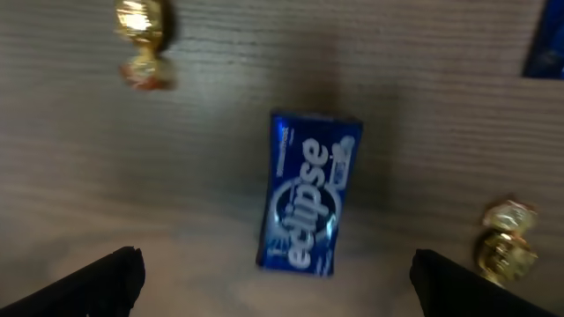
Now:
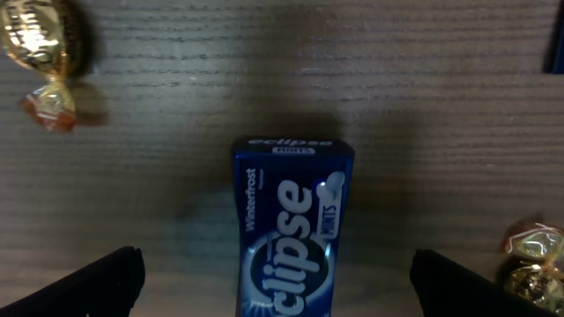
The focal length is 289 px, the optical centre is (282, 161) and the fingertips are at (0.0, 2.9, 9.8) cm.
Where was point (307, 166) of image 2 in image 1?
[326, 130]
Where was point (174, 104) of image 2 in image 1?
[227, 78]
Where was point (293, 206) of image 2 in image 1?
[313, 159]
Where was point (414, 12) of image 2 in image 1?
[420, 22]
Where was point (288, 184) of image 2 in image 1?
[311, 141]
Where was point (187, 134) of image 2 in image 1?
[234, 102]
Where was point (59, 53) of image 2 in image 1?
[152, 33]
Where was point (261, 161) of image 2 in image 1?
[293, 122]
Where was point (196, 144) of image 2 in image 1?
[241, 111]
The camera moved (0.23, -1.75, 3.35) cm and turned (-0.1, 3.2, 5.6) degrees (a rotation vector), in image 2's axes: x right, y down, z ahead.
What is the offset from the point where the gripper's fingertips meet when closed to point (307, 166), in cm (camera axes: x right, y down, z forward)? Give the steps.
In image 1: (326, 130)
Lens distortion: small
Without the rotation = (326, 130) rotated by (0.1, -3.2, -5.6) degrees = (306, 126)
Disparity in y = 126 - 166 = -40 px
Pixels from centre = 126 - 161 = -35 px
Depth = (focal length * move down - pixels from centre * move ahead) / disparity = (289 * (-1.75) - (-35) * 3.35) / (-40) = (-505.75 - (-117.25)) / (-40) = -388.5 / (-40) = 9.7 cm
Right of the camera = (x - centre x) * depth / focal length = (307 - 282) * 9.7 / 289 = 0.8 cm
Down from the camera = (y - centre y) * depth / focal length = (166 - 161) * 9.7 / 289 = 0.2 cm
Offset = (right, down, depth) - fingertips = (0.8, 0.2, 9.7) - (0.0, 2.9, 9.8) = (0.8, -2.7, -0.1) cm
Between the fingers? no
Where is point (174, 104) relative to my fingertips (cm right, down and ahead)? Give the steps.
In image 1: (227, 78)
Lens distortion: small
Without the rotation = (227, 78) rotated by (0.1, -3.2, -5.6) degrees = (202, 83)
Disparity in x = 202 - 174 = 28 px
Pixels from centre = 202 - 282 = -80 px
Depth = (focal length * move right - pixels from centre * move ahead) / disparity = (289 * 0.23 - (-80) * 3.35) / 28 = (66.47 - (-268)) / 28 = 334.47 / 28 = 11.9 cm
Right of the camera = (x - centre x) * depth / focal length = (174 - 282) * 11.9 / 289 = -4.4 cm
Down from the camera = (y - centre y) * depth / focal length = (104 - 161) * 11.9 / 289 = -2.3 cm
Offset = (right, down, depth) - fingertips = (-4.4, -2.3, 11.9) - (0.0, 2.9, 9.8) = (-4.4, -5.2, 2.1) cm
Between the fingers? no
